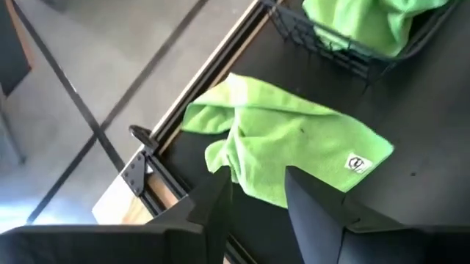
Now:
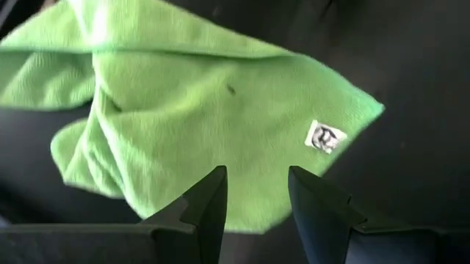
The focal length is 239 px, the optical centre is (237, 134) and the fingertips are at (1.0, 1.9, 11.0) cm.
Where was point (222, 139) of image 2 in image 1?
[294, 156]
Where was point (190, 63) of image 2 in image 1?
[282, 115]
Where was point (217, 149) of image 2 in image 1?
[291, 161]
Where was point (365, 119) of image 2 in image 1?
[383, 154]
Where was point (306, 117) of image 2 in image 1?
[346, 150]
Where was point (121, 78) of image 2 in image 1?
[247, 120]
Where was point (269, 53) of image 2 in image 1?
[326, 113]
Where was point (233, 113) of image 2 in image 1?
[302, 143]
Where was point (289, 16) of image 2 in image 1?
[341, 93]
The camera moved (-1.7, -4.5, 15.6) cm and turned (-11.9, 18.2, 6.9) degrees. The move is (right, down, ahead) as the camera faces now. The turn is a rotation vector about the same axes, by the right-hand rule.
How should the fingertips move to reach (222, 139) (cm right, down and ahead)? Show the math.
Same point in image 1: (294, 156)
Lens distortion: small
Corrected for the turn = (294, 156) rotated by (11.9, -18.2, -6.9) degrees = (216, 104)
Shift in y = 104 - 139 = -35 px
Pixels from centre = 104 - 134 = -30 px
Depth = (focal length · move down - pixels from centre · move ahead) / shift = (239 · (-4.5) - (-30) · 15.6) / (-35) = (-1075.5 - (-468)) / (-35) = -607.5 / (-35) = 17.4 cm
Right of the camera = (x - centre x) · depth / focal length = (222 - 237) · 17.4 / 239 = -1.1 cm
Down from the camera = (y - centre y) · depth / focal length = (139 - 134) · 17.4 / 239 = 0.4 cm
From the fingertips = (right, down, depth) - fingertips = (-1.1, 0.4, 17.4) - (1.0, 1.9, 11.0) = (-2.1, -1.5, 6.4) cm
Would the fingertips close on that exact spot? no
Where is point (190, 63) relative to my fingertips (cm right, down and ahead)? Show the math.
Same point in image 1: (282, 115)
Lens distortion: small
Corrected for the turn = (282, 115) rotated by (11.9, -18.2, -6.9) degrees = (200, 63)
Shift in x = 200 - 190 = 10 px
Pixels from centre = 200 - 237 = -37 px
Depth = (focal length · move right - pixels from centre · move ahead) / shift = (239 · (-1.7) - (-37) · 15.6) / 10 = (-406.3 - (-577.2)) / 10 = 170.9 / 10 = 17.1 cm
Right of the camera = (x - centre x) · depth / focal length = (190 - 237) · 17.1 / 239 = -3.4 cm
Down from the camera = (y - centre y) · depth / focal length = (63 - 134) · 17.1 / 239 = -5.1 cm
From the fingertips = (right, down, depth) - fingertips = (-3.4, -5.1, 17.1) - (1.0, 1.9, 11.0) = (-4.4, -7.0, 6.1) cm
Would the fingertips close on that exact spot? no
